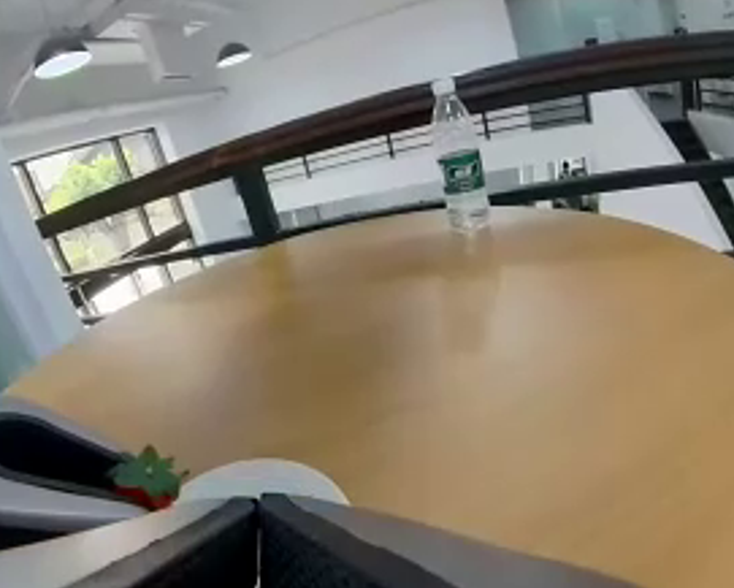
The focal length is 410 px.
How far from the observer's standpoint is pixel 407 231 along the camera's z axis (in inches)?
28.61

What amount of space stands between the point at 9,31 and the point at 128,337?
499.6 cm

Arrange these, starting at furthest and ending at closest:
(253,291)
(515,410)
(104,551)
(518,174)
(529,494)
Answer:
(518,174)
(253,291)
(515,410)
(529,494)
(104,551)

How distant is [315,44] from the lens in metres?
5.765

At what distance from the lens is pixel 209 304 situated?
0.622 m

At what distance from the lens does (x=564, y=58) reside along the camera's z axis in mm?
641

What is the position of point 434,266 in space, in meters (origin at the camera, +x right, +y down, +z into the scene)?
(0.092, -0.036, 0.564)

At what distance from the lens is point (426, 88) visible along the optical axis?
0.712 meters

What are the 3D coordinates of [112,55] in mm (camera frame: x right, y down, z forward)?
(-2559, -2571, 3369)

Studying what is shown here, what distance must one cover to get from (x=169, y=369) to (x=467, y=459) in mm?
360

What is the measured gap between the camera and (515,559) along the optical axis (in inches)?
2.78

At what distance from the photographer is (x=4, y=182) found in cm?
86.4

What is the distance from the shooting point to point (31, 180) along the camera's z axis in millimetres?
3752

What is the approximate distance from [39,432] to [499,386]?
31.9 centimetres

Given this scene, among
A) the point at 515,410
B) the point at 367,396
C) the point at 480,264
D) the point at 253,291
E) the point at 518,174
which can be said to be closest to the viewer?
the point at 515,410

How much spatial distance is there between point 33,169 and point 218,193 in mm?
2495

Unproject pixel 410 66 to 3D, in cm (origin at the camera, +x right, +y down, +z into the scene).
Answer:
(76.2, -339.9, 580.3)

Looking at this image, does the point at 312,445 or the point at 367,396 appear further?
the point at 367,396

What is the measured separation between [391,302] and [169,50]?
14.801 ft

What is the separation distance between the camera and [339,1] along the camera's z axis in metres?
5.354

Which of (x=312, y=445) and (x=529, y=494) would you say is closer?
(x=529, y=494)

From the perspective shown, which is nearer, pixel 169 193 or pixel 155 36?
pixel 169 193

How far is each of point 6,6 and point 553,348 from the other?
5.128 metres
